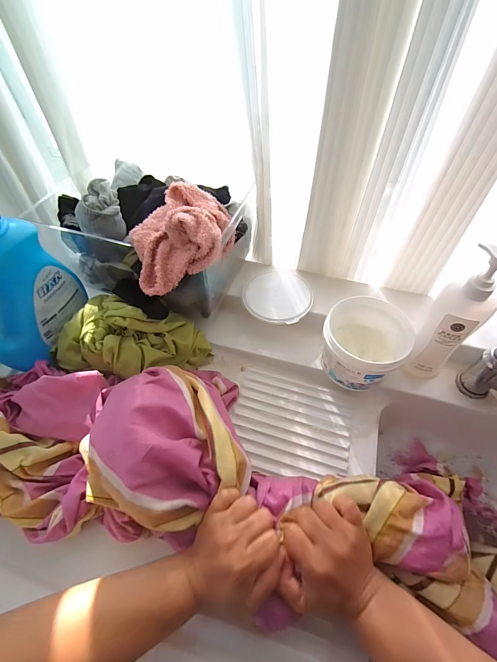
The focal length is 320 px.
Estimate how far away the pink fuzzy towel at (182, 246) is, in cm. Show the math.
Edge pixels: (221, 203), (140, 288)
Physical size ≈ 17.1 cm
Size in pixels = √((221 - 140)² + (288 - 203)²) = 117 px
Distance = focal length · physical size / size in pixels = 320 · 17.1 / 117 = 46.8 cm
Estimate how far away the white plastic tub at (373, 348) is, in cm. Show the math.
Edge pixels: (322, 336), (415, 336)
Physical size ≈ 15.0 cm
Size in pixels = 415 - 322 = 93 px
Distance = focal length · physical size / size in pixels = 320 · 15.0 / 93 = 51.6 cm
